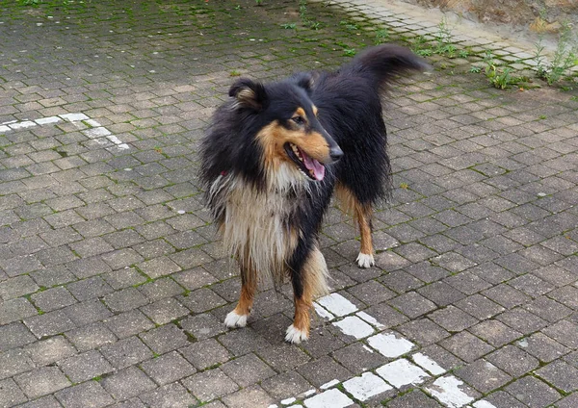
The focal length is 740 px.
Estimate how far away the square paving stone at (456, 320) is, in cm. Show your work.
Edges: (428, 316), (477, 321)
Real size ≈ 33.6 cm
Size in pixels = sqrt((477 - 428)^2 + (321 - 316)^2) = 49 px
Depth = focal length * real size / size in pixels = 740 * 33.6 / 49 = 507.4 cm
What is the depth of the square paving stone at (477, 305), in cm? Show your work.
Edges: (456, 303), (504, 310)
Real size ≈ 33.7 cm
Size in pixels = sqrt((504 - 456)^2 + (310 - 303)^2) = 49 px
Depth = focal length * real size / size in pixels = 740 * 33.7 / 49 = 508.9 cm
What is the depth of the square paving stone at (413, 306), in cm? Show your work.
Edges: (390, 303), (436, 308)
Real size ≈ 32.2 cm
Size in pixels = sqrt((436 - 390)^2 + (308 - 303)^2) = 46 px
Depth = focal length * real size / size in pixels = 740 * 32.2 / 46 = 518.0 cm
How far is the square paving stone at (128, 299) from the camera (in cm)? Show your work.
Edges: (107, 306), (145, 295)
Real size ≈ 27.2 cm
Size in pixels = sqrt((145 - 107)^2 + (306 - 295)^2) = 40 px
Depth = focal length * real size / size in pixels = 740 * 27.2 / 40 = 503.2 cm
